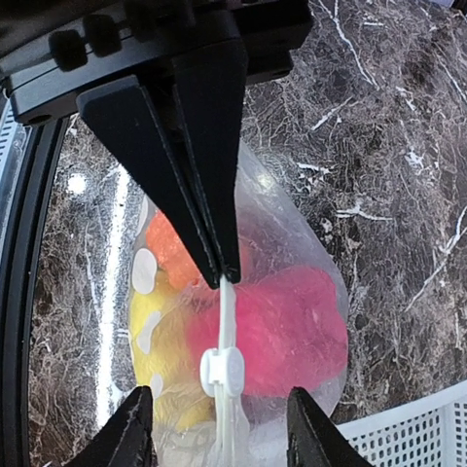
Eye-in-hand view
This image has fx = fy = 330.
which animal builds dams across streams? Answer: the beaver
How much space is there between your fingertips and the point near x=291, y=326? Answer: 0.071 m.
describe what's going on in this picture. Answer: a black gripper is pinching a white drawstring on a see-through bag with soft-looking orange, yellow and pink things inside. the bag is over a dark, marble-patterned surface with white veins. part of a white basket with holes shows in the bottom right corner.
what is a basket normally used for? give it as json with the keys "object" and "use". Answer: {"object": "basket", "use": "holding and carrying things"}
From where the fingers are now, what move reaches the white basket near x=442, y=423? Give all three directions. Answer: 0.255 m right; 0.229 m down; 0.098 m forward.
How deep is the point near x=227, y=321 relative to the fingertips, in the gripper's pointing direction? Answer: 0.021 m.
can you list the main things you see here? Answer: black gripper, see-through bag, white cord, white basket
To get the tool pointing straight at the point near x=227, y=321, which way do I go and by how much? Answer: 0.002 m right; 0.016 m up.
